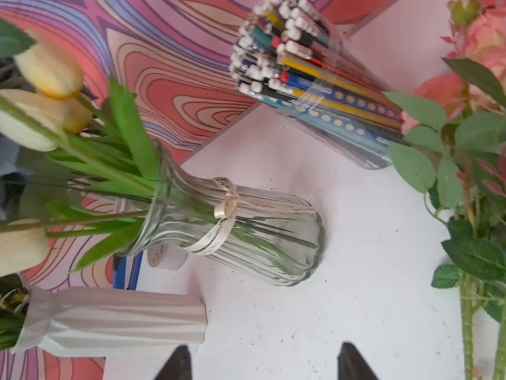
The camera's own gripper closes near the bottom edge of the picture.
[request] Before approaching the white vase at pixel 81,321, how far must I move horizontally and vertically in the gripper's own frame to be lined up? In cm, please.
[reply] 23.6 centimeters left, 24.0 centimeters down
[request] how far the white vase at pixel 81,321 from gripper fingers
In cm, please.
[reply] around 40.2 centimeters
